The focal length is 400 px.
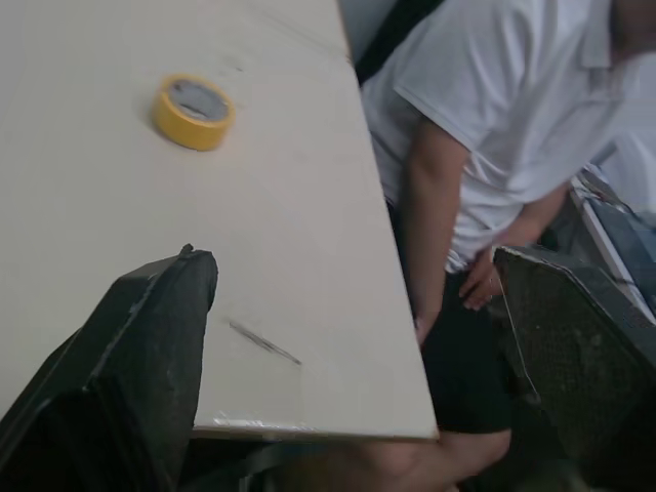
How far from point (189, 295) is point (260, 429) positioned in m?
0.113

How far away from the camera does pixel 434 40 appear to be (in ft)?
1.833

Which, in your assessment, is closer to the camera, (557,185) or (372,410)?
(372,410)

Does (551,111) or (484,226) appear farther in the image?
(484,226)

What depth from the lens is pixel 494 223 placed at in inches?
29.28

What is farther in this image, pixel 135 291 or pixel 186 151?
pixel 186 151

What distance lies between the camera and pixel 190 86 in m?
0.245

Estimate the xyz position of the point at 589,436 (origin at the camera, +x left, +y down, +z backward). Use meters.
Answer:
(-0.045, 0.032, -0.068)

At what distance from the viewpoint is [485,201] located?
70.7 cm

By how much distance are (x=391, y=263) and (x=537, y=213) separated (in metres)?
0.633

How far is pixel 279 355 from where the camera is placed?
18.9cm

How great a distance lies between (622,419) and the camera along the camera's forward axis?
0.060m

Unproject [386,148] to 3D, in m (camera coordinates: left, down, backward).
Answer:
(-0.096, -0.160, -0.643)

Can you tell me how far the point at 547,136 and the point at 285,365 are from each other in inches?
25.59

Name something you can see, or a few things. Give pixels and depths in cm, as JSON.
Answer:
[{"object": "yellow tape roll", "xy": [192, 111], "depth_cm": 23.6}, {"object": "white shirt", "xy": [502, 103], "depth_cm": 58.5}]

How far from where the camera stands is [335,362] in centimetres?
20.4

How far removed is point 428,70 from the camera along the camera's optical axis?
0.569 m

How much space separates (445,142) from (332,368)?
1.548 ft
